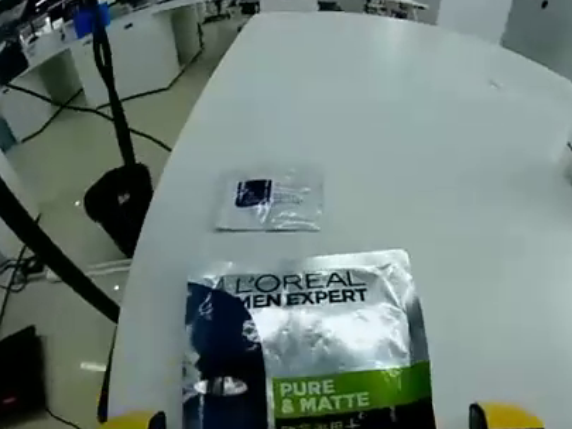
is the spot at pixel [400, 194] closer than 40 cm to the camera
Yes or no?
yes

Tell which is farther away: the spot at pixel [215, 409] or the spot at pixel [264, 171].
the spot at pixel [264, 171]

From this vantage point, how far off is the spot at pixel [468, 54]?
49.9 cm

